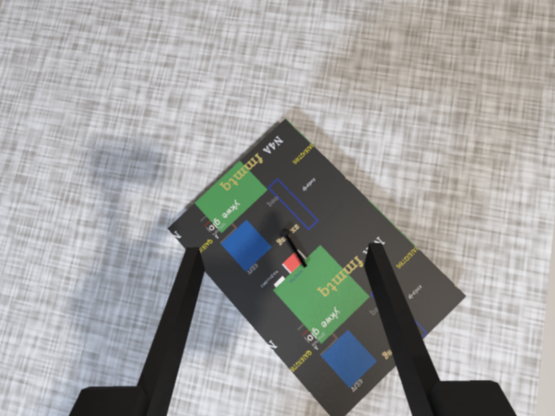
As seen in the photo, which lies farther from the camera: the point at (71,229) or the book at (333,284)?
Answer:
the point at (71,229)
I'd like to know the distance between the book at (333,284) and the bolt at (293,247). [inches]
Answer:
approximately 1.6 in
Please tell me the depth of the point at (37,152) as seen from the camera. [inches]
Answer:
approximately 10.5 in
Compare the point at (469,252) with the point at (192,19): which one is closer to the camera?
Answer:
the point at (469,252)
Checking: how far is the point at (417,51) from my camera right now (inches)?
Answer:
approximately 10.0 in
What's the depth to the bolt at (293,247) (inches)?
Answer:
approximately 8.6 in
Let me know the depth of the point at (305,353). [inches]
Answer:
approximately 8.4 in
